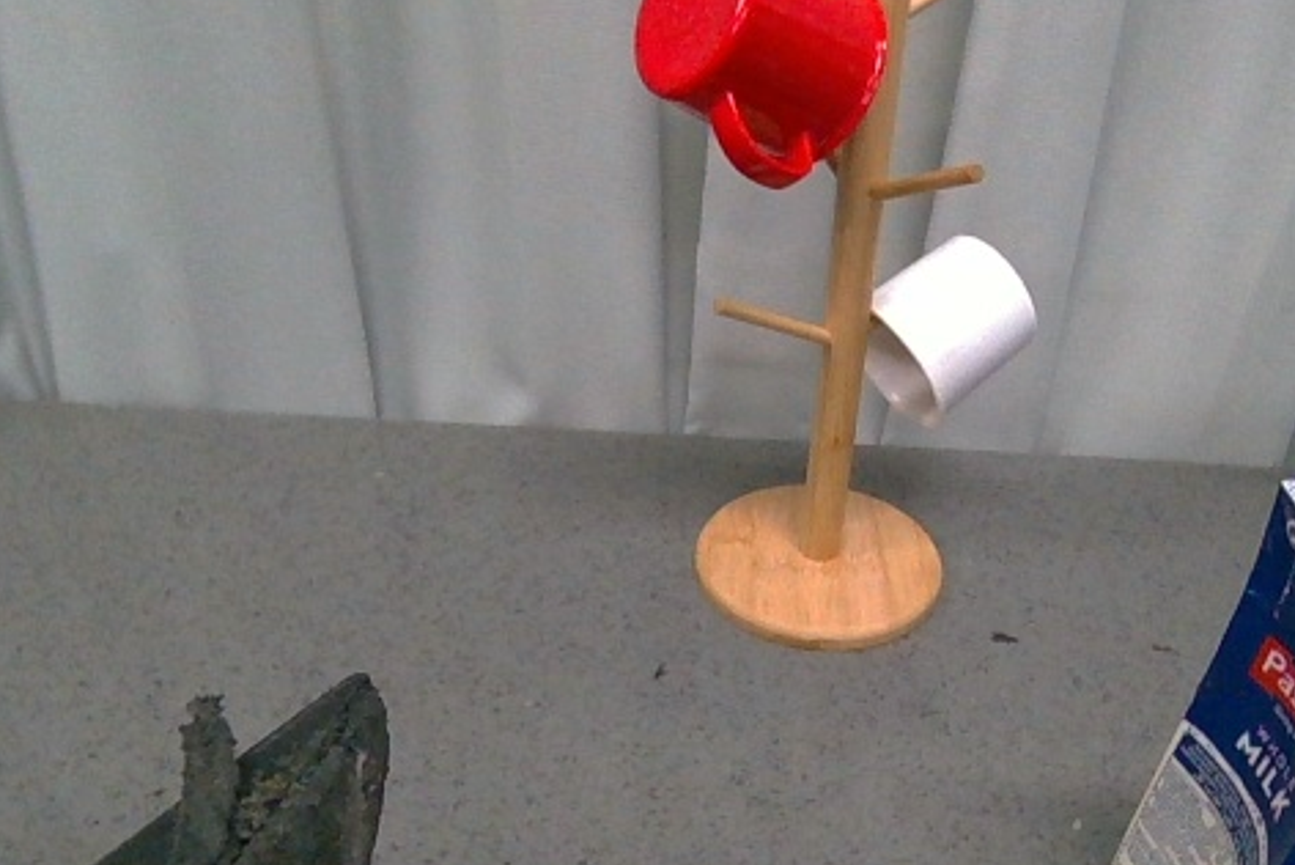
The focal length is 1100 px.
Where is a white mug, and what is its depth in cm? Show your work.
Location: (958, 314)
Edges: (875, 386), (1007, 266)
Span in pixels = √((1007 − 875)² + (386 − 266)²) = 178 px
Real span ≈ 8.7 cm
Distance = focal length × real span ÷ span in pixels = 1100 × 8.7 ÷ 178 = 53.8 cm
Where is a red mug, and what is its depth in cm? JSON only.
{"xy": [769, 45], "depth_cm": 37.5}
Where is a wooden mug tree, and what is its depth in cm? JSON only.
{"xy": [818, 567], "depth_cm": 56.4}
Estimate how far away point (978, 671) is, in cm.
52.4
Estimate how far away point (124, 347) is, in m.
0.664
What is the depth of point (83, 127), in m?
0.589
